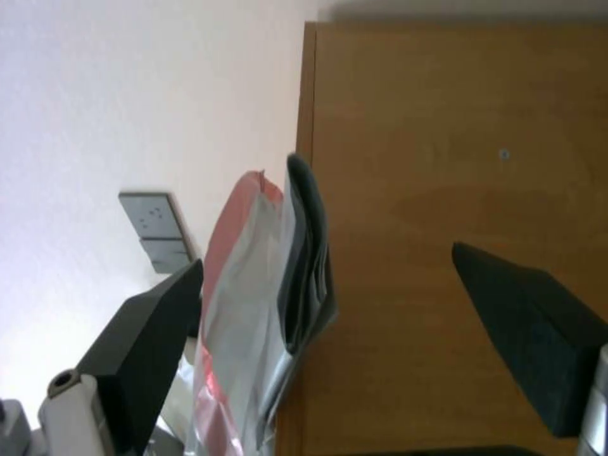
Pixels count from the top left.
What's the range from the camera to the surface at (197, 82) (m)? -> 0.402m
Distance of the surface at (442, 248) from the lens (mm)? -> 193mm
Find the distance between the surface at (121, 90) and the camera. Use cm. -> 41.4cm
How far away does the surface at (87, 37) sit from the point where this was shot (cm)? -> 37.5cm
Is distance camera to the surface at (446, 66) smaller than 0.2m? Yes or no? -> no
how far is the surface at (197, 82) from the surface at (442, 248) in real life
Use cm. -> 34.4cm
